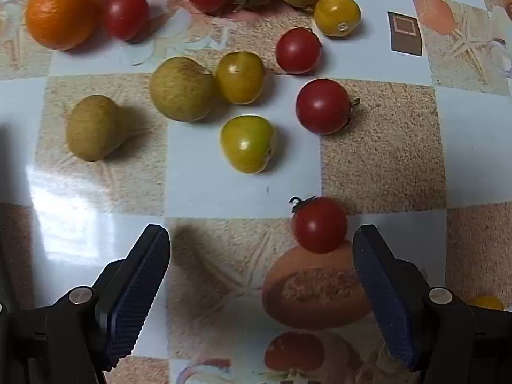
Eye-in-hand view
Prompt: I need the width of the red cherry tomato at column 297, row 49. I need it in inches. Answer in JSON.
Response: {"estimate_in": 0.8}

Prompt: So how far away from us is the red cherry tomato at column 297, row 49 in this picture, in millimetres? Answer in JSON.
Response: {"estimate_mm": 135}

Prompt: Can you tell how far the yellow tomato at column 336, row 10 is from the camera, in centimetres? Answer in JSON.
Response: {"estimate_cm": 13.9}

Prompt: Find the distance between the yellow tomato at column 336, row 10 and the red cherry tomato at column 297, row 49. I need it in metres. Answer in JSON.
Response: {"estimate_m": 0.028}

